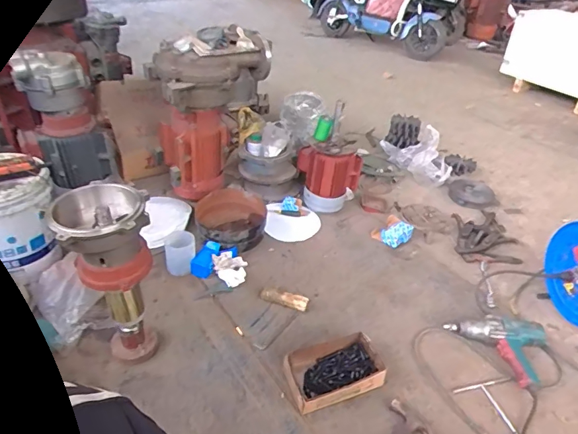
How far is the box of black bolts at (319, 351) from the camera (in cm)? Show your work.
Edge pixels: (289, 389), (380, 357)
Physical size ≈ 24.7 cm
Size in pixels = sqrt((380 - 289)^2 + (389 - 357)^2) = 96 px
Focal length ≈ 440 px
Distance from the camera = focal length * physical size / size in pixels = 440 * 24.7 / 96 = 113.2 cm
